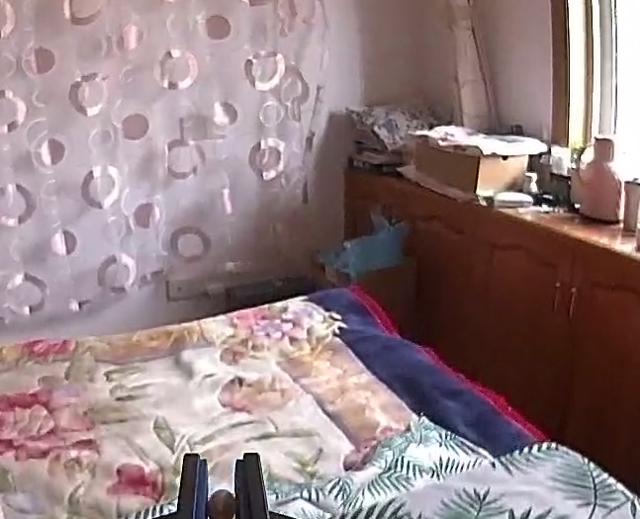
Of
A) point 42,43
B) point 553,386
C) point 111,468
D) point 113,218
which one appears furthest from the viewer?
point 113,218

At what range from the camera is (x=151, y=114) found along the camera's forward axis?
201.2 centimetres

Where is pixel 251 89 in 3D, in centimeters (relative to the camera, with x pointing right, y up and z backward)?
(-23.4, 62.1, -214.9)

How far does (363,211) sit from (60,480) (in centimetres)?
167.7

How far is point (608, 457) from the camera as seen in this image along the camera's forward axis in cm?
145.5

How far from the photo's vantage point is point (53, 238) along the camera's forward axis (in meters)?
1.952

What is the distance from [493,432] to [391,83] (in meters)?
1.719

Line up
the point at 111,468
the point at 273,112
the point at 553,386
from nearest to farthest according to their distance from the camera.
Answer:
the point at 111,468 → the point at 553,386 → the point at 273,112

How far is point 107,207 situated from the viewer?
2.018 metres

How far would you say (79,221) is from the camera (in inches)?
78.05

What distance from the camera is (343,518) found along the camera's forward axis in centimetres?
46.5

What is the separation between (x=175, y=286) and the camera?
2214 millimetres

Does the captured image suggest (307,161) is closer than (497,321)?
No

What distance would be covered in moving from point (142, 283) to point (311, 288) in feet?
2.033

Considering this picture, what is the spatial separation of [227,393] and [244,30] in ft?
4.637

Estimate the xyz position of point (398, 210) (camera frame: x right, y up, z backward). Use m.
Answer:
(0.283, 0.179, -2.181)

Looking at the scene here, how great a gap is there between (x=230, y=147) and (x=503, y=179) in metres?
0.964

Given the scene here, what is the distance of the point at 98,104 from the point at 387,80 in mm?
1155

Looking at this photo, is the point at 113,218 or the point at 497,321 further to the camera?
the point at 113,218

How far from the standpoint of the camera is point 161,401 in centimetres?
116.5

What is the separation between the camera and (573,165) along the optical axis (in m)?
1.837

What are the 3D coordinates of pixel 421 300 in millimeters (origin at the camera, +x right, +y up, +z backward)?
(358, -137, -2109)
